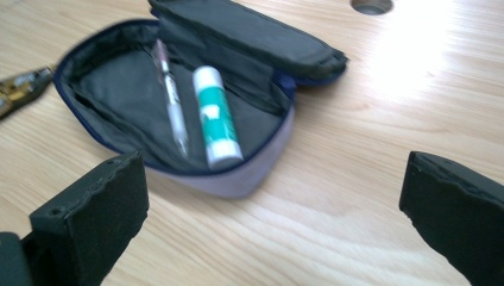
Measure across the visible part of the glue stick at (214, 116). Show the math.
Real size ≈ 2.3 cm
Edge pixels: (201, 120), (229, 112)
Apparent size = √((229 − 201)² + (120 − 112)²) = 29 px
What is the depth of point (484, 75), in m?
0.243
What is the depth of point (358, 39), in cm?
28.5
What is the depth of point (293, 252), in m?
0.175
